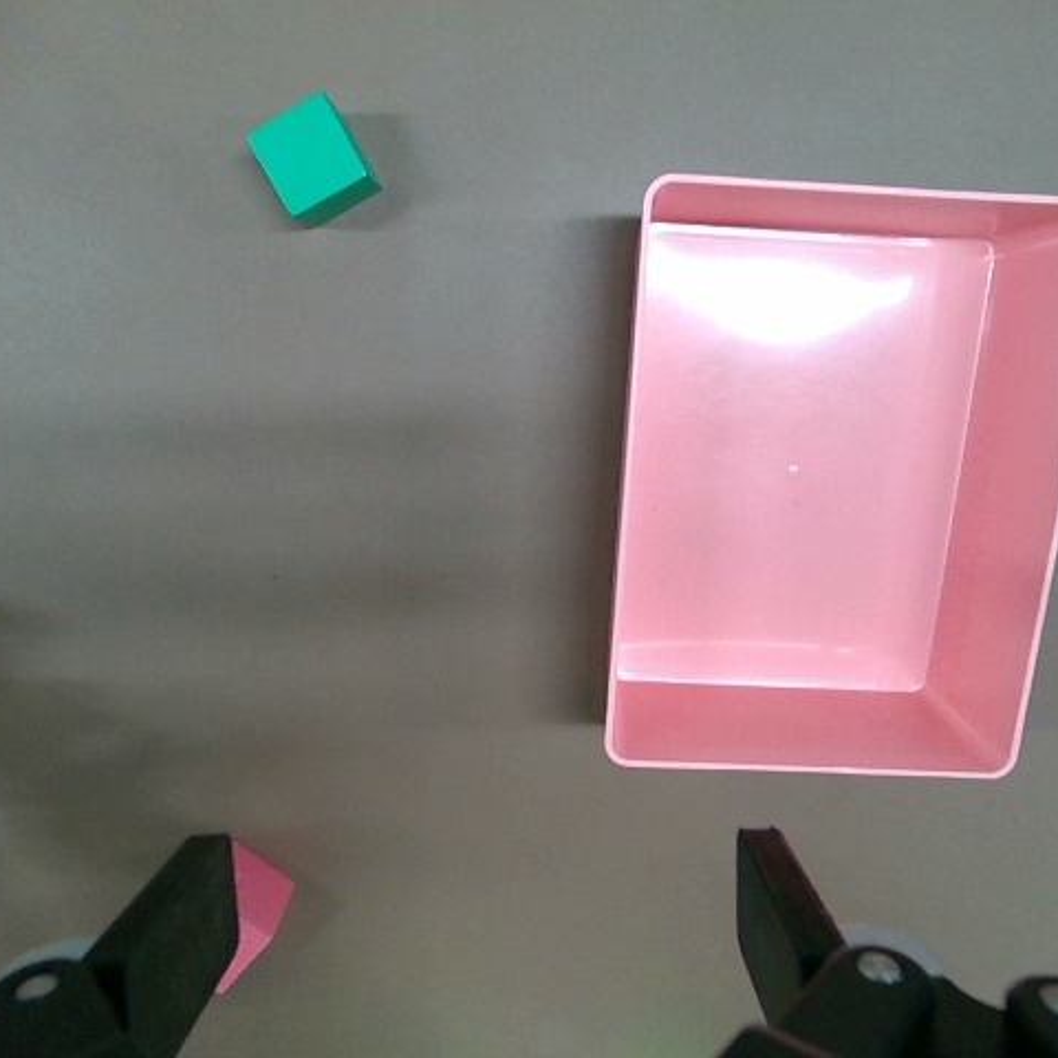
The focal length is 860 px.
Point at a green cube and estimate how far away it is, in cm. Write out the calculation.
Position in the image: (309, 155)
Endpoints: (274, 184), (352, 139)
Size in the image = √((352 - 274)² + (184 - 139)²) = 90 px
Physical size ≈ 4.9 cm
Depth = focal length · physical size / size in the image = 860 · 4.9 / 90 = 46.8 cm
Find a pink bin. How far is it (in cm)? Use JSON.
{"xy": [862, 358], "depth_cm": 53.6}
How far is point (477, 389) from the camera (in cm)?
53.8
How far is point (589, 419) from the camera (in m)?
0.543
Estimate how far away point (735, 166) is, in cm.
50.6
